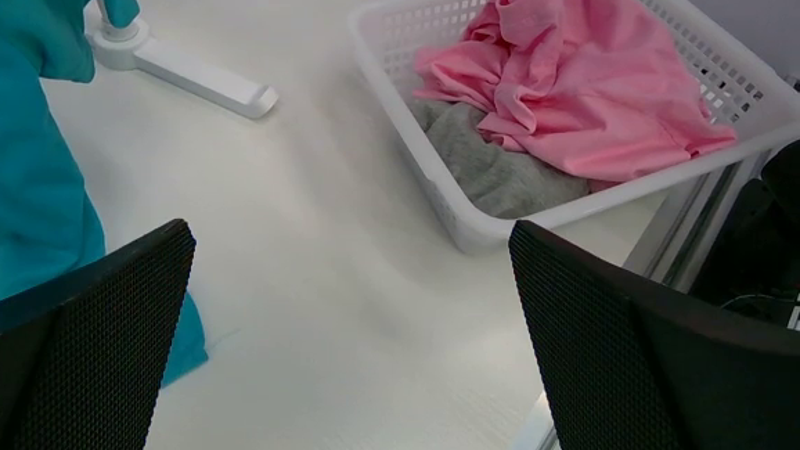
- please estimate depth for the basket
Tell me briefly.
- The camera is 48.4cm from the basket.
- Give your best guess for how wide the cloth at (580,82) is. Tell me briefly.
- Best guess: 21.7cm.
- What is the distance between the camera and the cloth at (580,82)? Tell me briefly.
- That's 42.5cm.
